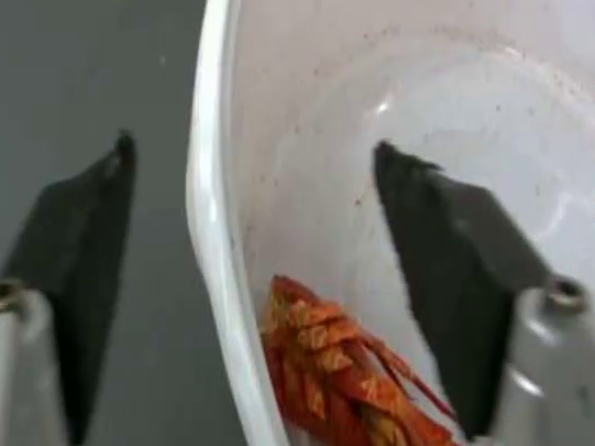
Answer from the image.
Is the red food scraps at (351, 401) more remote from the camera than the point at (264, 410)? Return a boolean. true
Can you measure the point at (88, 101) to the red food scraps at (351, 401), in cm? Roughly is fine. 12 cm
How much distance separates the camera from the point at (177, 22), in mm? 199 mm
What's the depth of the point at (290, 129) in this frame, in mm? 200 mm
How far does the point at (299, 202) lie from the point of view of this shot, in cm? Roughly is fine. 19 cm
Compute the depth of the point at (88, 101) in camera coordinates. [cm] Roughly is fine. 18 cm
